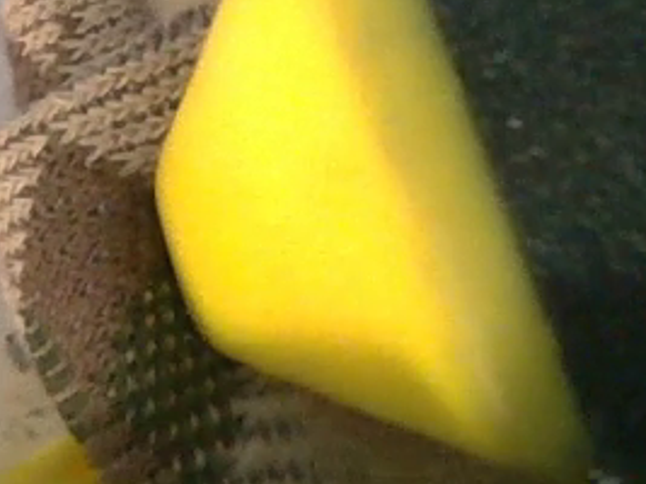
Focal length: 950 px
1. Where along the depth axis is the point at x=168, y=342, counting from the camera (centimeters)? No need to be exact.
7 cm
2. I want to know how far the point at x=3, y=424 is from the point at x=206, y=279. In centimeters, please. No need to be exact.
4 cm
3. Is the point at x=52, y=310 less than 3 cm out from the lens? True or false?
false
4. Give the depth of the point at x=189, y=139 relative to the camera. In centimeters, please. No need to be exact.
7 cm
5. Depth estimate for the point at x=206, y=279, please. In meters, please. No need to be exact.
0.07 m
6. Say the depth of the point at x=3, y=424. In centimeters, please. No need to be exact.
10 cm
